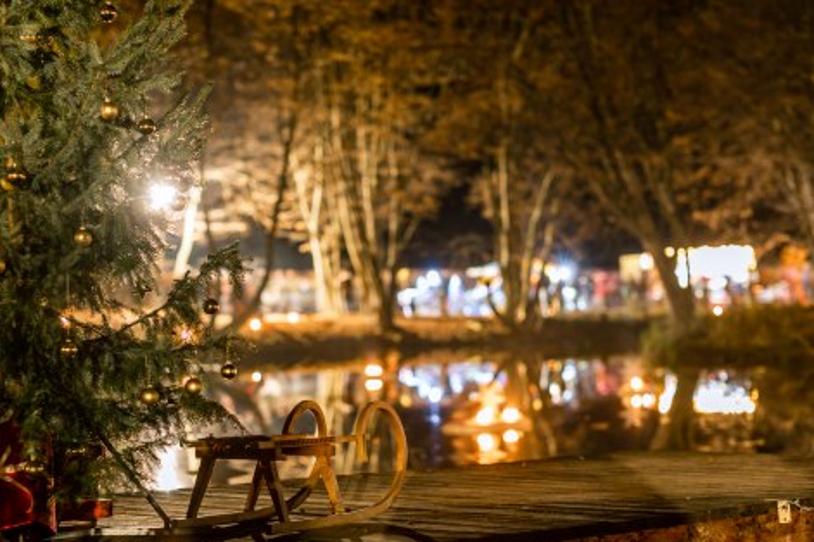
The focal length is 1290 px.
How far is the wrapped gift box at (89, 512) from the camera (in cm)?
870.3
